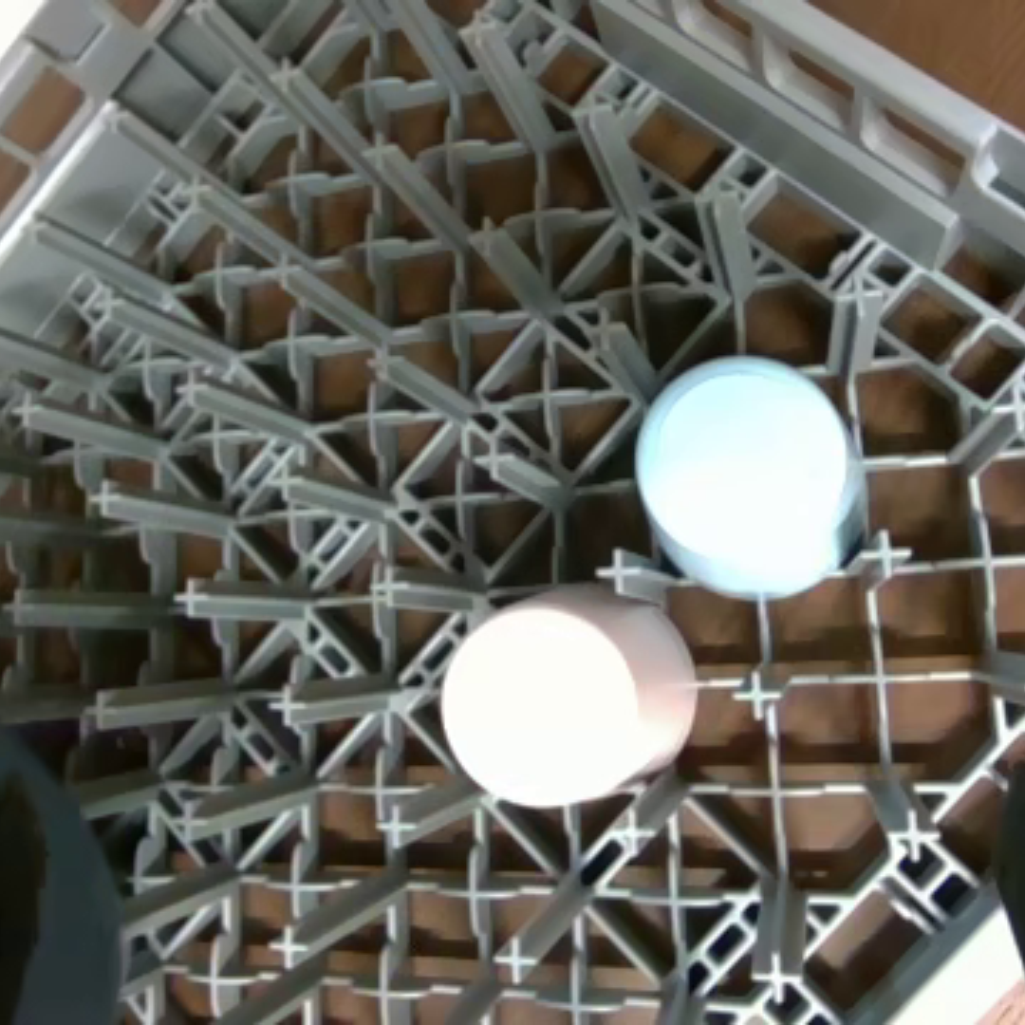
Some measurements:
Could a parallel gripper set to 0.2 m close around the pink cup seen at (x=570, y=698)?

yes

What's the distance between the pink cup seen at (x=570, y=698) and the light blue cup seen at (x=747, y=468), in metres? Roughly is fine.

0.08

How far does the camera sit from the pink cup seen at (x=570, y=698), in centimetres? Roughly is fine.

26

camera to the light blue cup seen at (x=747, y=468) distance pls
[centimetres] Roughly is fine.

25

